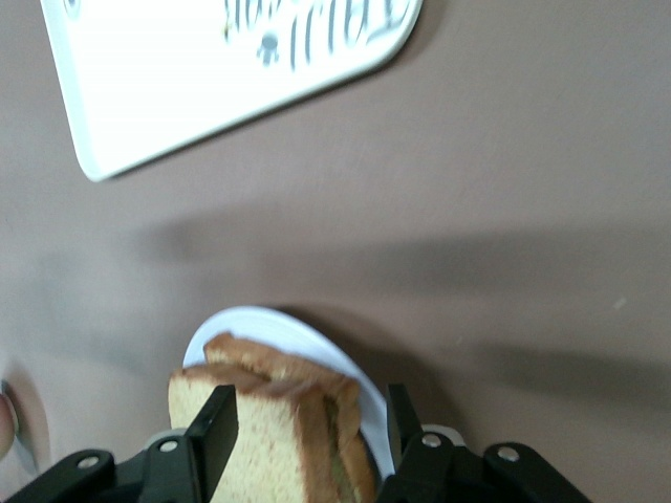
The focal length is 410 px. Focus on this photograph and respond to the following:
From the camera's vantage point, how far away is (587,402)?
18.2cm

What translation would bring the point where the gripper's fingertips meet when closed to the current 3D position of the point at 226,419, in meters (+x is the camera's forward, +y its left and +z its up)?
(-0.020, 0.029, 0.000)

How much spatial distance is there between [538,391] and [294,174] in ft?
0.600

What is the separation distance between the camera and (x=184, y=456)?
0.353ft

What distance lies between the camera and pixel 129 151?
0.367 metres

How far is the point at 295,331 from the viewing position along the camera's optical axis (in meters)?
0.235

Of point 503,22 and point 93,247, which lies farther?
point 93,247

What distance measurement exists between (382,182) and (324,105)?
0.059 metres

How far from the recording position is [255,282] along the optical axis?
30.0cm

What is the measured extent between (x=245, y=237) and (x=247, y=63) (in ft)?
0.386

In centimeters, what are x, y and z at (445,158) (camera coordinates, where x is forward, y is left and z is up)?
(20.0, -5.3, 4.7)

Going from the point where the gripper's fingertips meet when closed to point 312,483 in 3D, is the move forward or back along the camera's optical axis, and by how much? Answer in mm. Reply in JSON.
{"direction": "forward", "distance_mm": 46}

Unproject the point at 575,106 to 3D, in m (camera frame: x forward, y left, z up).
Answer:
(0.165, -0.097, 0.060)

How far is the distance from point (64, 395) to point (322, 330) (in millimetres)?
554

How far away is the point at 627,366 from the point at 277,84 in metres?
0.235

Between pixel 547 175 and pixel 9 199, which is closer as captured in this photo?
pixel 547 175

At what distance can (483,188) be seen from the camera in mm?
192

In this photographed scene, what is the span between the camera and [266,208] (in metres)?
0.279

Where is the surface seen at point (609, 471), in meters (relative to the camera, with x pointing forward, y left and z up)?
(0.182, -0.123, -0.099)

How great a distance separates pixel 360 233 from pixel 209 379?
0.416 ft

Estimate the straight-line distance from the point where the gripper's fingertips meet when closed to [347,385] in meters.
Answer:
0.048

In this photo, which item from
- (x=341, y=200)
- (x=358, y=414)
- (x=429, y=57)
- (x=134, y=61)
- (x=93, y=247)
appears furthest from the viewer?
(x=93, y=247)

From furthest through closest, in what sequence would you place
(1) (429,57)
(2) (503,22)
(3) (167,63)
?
(3) (167,63), (1) (429,57), (2) (503,22)

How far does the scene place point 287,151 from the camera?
0.259 metres

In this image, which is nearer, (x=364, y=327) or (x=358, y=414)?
(x=358, y=414)

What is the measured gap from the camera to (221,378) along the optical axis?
0.239m

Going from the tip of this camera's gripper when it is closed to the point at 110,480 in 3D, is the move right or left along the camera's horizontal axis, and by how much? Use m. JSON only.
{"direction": "left", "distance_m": 0.048}
